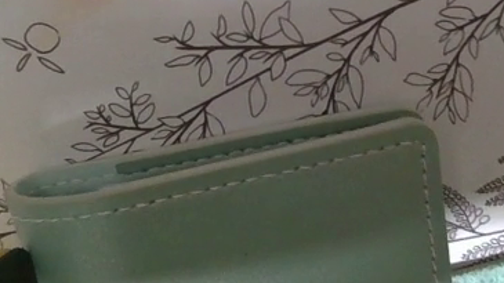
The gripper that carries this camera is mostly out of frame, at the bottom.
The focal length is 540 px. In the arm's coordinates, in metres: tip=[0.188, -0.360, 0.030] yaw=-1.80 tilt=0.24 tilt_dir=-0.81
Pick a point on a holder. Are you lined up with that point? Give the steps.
Holder: at (254, 267)
Spot straight below the gripper: (293, 256)
Offset right in the image: about -0.007 m
Offset up in the image: about -0.002 m
Image right, in the arm's axes = (cos(yaw), sin(yaw)) = (cos(-1.80), sin(-1.80)) = (-0.227, -0.974)
Image up, in the arm's axes = (-sin(yaw), cos(yaw)) = (0.974, -0.227)
Move = offset right * image right + offset up * image up = -0.007 * (-0.227, -0.974) + (-0.002) * (0.974, -0.227) = (0.000, 0.007) m
Goal = tip + move = (0.188, -0.360) + (0.000, 0.007) = (0.188, -0.353) m
Distance to move = sqrt(0.000^2 + 0.007^2) = 0.007 m
Lined up (within 0.02 m)? 0.007 < 0.02, so yes
